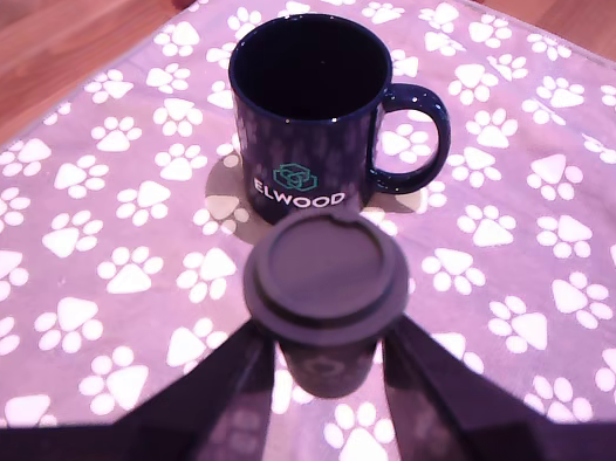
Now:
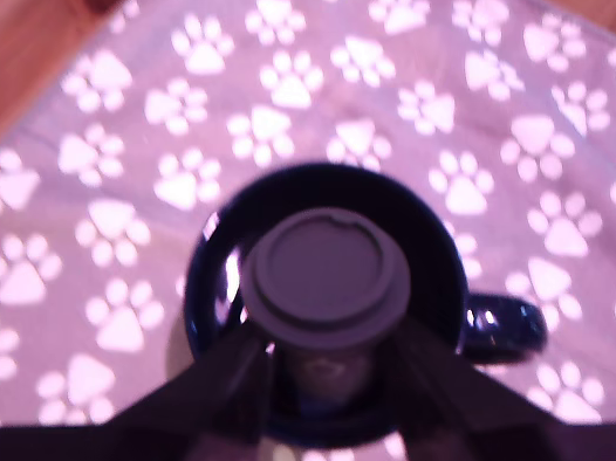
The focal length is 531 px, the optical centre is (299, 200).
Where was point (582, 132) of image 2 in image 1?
[508, 79]
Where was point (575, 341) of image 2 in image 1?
[496, 194]
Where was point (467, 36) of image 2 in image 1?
[428, 25]
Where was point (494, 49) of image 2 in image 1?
[448, 34]
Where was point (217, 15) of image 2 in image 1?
[259, 11]
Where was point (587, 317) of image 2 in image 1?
[505, 181]
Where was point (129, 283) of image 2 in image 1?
[185, 145]
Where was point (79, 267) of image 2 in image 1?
[153, 135]
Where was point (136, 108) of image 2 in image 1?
[200, 55]
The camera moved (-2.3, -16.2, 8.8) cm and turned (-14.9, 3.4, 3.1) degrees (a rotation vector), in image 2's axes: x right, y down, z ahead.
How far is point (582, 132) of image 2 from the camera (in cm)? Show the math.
Same point in image 1: (508, 79)
Lens distortion: small
Corrected for the turn = (508, 79) rotated by (14.9, -3.4, -3.1) degrees = (480, -86)
Disparity in y = -86 - 132 = -218 px
Pixels from centre = -86 - 200 = -286 px
Depth = (focal length × move down - pixels from centre × move ahead) / disparity = (531 × (-16.2) - (-286) × 8.8) / (-218) = (-8602.2 - (-2516.8)) / (-218) = -6085.4 / (-218) = 27.9 cm
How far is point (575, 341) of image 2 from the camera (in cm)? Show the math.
Same point in image 1: (496, 194)
Lens distortion: small
Corrected for the turn = (496, 194) rotated by (14.9, -3.4, -3.1) degrees = (463, 44)
Disparity in y = 44 - 341 = -297 px
Pixels from centre = 44 - 200 = -156 px
Depth = (focal length × move down - pixels from centre × move ahead) / disparity = (531 × (-16.2) - (-156) × 8.8) / (-297) = (-8602.2 - (-1372.8)) / (-297) = -7229.4 / (-297) = 24.3 cm
